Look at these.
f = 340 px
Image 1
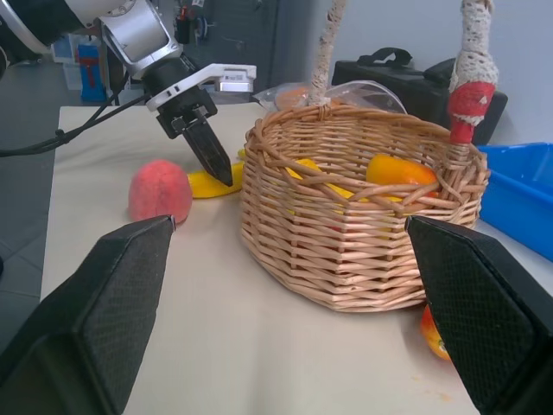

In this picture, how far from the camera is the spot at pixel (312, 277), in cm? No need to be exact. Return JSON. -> {"result_cm": 25}
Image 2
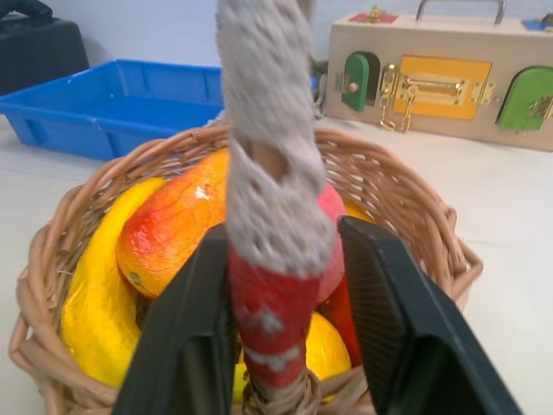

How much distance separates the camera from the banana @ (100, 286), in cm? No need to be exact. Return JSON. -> {"result_cm": 16}
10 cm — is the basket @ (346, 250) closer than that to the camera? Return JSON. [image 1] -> {"result": false}
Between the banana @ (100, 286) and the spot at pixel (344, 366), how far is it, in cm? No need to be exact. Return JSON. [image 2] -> {"result_cm": 12}
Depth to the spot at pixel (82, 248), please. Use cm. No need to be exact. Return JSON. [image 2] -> {"result_cm": 18}
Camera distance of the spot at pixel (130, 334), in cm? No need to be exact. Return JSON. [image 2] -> {"result_cm": 15}
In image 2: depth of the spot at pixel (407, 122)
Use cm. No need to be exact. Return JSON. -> {"result_cm": 47}
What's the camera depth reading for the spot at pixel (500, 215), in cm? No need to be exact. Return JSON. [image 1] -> {"result_cm": 39}
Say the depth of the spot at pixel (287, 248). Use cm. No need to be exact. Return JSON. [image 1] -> {"result_cm": 25}
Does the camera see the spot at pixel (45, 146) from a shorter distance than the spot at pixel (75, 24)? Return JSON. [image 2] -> {"result": true}
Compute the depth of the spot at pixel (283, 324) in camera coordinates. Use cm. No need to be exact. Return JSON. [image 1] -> {"result_cm": 24}
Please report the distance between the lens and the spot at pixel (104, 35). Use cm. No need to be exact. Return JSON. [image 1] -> {"result_cm": 32}
